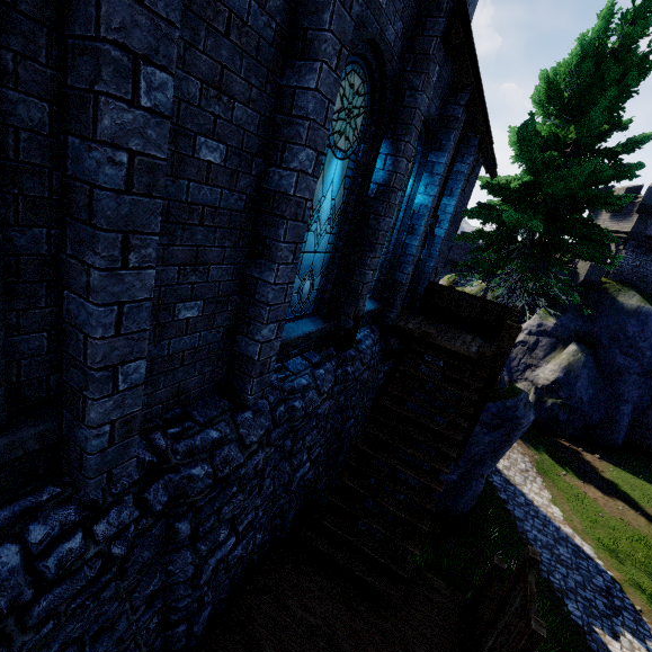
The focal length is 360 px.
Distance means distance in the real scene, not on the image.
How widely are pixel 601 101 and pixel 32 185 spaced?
574 inches

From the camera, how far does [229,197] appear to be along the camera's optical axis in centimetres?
357

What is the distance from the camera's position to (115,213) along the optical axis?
2.20 m

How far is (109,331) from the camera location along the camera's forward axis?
245cm

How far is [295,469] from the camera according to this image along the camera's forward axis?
6.05 metres

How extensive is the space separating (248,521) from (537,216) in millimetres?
12954

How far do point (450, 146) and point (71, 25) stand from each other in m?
8.15

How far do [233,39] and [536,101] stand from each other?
1863 cm

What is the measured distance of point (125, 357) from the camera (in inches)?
104

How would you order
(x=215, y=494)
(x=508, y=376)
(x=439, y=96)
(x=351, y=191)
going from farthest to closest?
(x=508, y=376) > (x=439, y=96) > (x=351, y=191) > (x=215, y=494)

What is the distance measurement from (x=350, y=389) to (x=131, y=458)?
5.13m

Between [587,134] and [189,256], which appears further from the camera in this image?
[587,134]

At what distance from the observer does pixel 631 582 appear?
1427cm

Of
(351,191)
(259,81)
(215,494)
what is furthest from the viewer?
(351,191)

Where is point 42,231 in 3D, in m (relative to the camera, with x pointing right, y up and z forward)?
(-1.82, 0.60, 2.26)

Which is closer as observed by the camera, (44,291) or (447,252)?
(44,291)

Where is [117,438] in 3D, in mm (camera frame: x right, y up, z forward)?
(-1688, -913, 2844)

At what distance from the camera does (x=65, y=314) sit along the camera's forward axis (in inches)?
98.0

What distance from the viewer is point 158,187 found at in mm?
2392

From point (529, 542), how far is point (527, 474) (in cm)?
507

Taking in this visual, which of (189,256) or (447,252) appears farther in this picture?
(447,252)

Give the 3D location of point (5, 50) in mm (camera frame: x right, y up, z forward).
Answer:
(-1660, 1421, 1844)

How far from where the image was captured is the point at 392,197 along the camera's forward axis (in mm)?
6331
